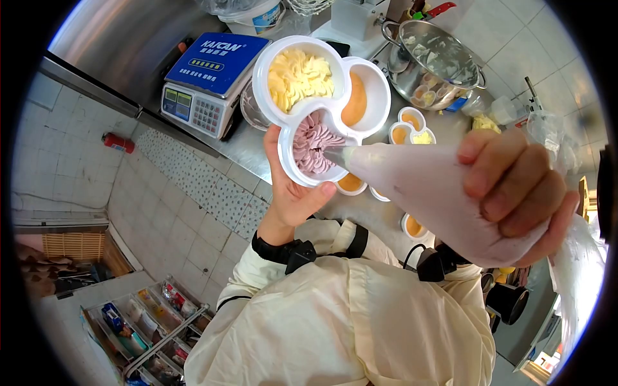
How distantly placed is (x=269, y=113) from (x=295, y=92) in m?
0.036

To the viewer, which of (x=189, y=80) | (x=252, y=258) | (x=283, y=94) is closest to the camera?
(x=283, y=94)

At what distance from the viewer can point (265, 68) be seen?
12.5 centimetres

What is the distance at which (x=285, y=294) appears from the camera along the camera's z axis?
19.5 cm

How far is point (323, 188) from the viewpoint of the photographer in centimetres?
19.0

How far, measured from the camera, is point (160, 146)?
1.303 meters

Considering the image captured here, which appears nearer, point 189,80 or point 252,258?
point 252,258

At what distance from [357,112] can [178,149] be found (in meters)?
1.614

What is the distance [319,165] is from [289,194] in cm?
4.3

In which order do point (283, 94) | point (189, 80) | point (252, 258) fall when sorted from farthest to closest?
point (189, 80), point (252, 258), point (283, 94)

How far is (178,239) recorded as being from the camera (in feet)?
4.117

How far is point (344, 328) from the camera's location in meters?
0.168

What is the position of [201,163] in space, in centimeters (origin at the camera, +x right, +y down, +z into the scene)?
(-82.5, -23.0, 129.1)

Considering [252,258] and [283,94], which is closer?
[283,94]

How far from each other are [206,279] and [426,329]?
1523 mm

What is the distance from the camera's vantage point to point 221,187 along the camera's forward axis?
50.80 inches

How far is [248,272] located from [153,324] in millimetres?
1056

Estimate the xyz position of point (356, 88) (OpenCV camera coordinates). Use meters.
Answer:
(0.050, -0.121, 0.199)

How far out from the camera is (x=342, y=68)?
0.151m

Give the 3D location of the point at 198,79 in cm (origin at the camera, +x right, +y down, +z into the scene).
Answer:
(-32.2, -32.6, 42.2)

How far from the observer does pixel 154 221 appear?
124.7 centimetres

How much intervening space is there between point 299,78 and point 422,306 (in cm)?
27.0
